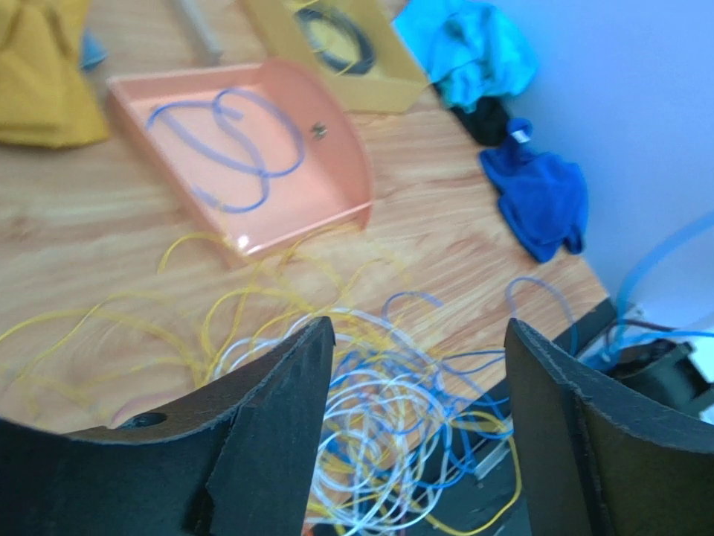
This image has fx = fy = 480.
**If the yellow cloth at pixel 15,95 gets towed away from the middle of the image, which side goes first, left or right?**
left

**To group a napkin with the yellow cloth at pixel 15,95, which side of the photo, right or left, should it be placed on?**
left

